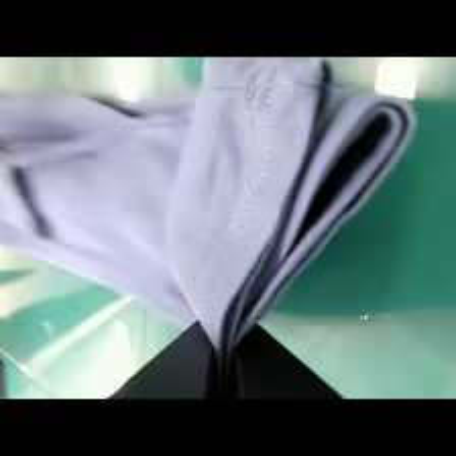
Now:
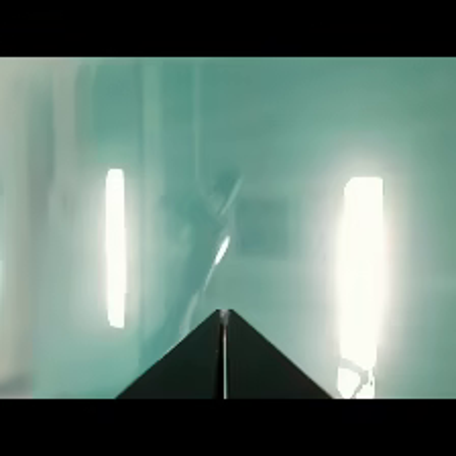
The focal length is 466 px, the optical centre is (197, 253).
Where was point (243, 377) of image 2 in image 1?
on the gripper
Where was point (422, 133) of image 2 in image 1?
out of view
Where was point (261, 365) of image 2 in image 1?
on the gripper
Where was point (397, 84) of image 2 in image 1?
out of view
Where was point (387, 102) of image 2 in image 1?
out of view
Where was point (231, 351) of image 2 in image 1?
on the gripper
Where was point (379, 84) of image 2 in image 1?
out of view
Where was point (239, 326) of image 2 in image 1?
on the gripper
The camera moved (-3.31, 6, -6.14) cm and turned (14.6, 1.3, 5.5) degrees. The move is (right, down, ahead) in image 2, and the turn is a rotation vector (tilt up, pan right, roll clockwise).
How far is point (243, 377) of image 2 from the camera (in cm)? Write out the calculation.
In image 1: it moves with the camera, so can't triangulate
Depth: about 12.0 cm
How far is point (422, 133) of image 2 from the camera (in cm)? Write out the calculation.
In image 1: out of view, so can't triangulate
Depth: about 31.5 cm
